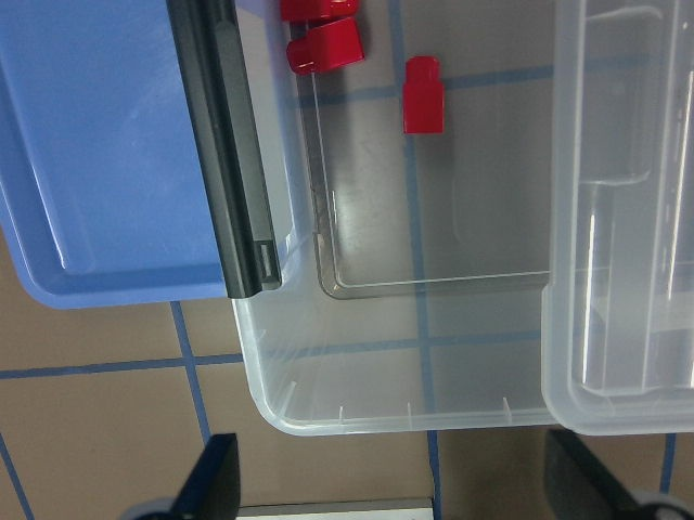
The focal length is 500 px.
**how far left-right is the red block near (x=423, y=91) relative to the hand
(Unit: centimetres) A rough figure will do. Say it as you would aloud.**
Four centimetres to the right.

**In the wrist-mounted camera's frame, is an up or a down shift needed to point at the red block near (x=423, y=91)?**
Up.

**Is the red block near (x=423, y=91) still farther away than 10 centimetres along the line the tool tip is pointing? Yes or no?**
Yes.

